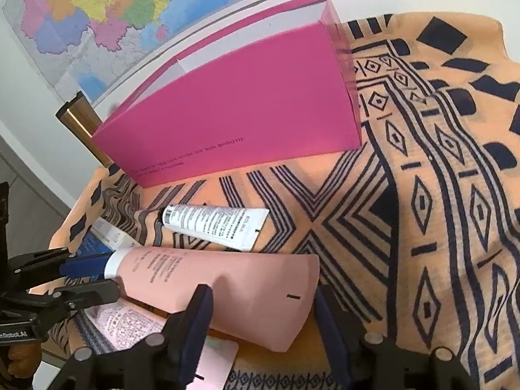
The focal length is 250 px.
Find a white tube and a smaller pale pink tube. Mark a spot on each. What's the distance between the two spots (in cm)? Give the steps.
White tube: pixel (214, 224), depth ≈ 18.3 cm
Smaller pale pink tube: pixel (124, 324), depth ≈ 14.6 cm
Offset in the image plane ≈ 9.2 cm
Depth offset = 18.3 − 14.6 = 3.7 cm
Distance = √(offset in the image plane² + depth offset²) = √(9.2² + 3.7²) = 9.9 cm
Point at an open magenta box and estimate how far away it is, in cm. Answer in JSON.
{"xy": [239, 103], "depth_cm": 17.2}
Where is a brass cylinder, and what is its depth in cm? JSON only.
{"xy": [79, 122], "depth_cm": 40.9}
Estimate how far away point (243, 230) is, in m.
0.175
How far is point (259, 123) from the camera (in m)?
0.186
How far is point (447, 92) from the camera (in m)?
0.151
